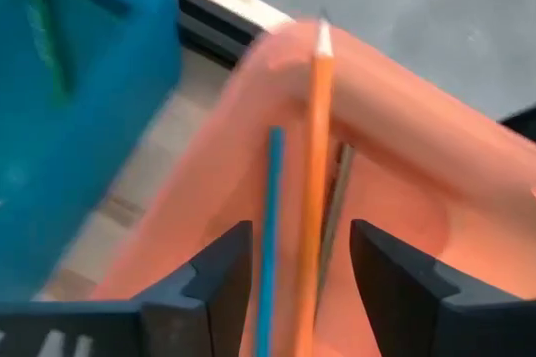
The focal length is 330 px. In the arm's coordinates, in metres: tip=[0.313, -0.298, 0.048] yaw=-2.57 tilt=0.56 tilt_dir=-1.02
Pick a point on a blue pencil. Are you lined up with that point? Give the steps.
Blue pencil: at (269, 206)
Spot straight below the gripper: (295, 236)
Offset right in the picture ≈ -0.012 m
Offset up in the picture ≈ 0.015 m
Picture right, in the arm's axes = (cos(yaw), sin(yaw)) = (cos(-2.57), sin(-2.57)) = (-0.841, -0.541)
Picture up, in the arm's axes = (-sin(yaw), cos(yaw)) = (0.541, -0.841)
Move = offset right × picture right + offset up × picture up = -0.012 × (-0.841, -0.541) + 0.015 × (0.541, -0.841) = (0.018, -0.006) m
Goal = tip + move = (0.313, -0.298) + (0.018, -0.006) = (0.331, -0.304) m
Length of the move = √(0.018² + (-0.006)²) = 0.019 m
Lined up (within 0.02 m)? 0.019 < 0.02, so yes
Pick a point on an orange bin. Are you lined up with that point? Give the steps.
Orange bin: at (419, 187)
Spot straight below the gripper: (295, 236)
Offset right in the picture ≈ 0.065 m
Offset up in the picture ≈ 0.025 m
Picture right, in the arm's axes = (cos(yaw), sin(yaw)) = (cos(-2.57), sin(-2.57)) = (-0.841, -0.541)
Picture up, in the arm's axes = (-sin(yaw), cos(yaw)) = (0.541, -0.841)
Move = offset right × picture right + offset up × picture up = 0.065 × (-0.841, -0.541) + 0.025 × (0.541, -0.841) = (-0.041, -0.056) m
Goal = tip + move = (0.313, -0.298) + (-0.041, -0.056) = (0.272, -0.354) m
Length of the move = √((-0.041)² + (-0.056)²) = 0.069 m
Lined up (within 0.02 m)? 0.069 ≥ 0.02, so no
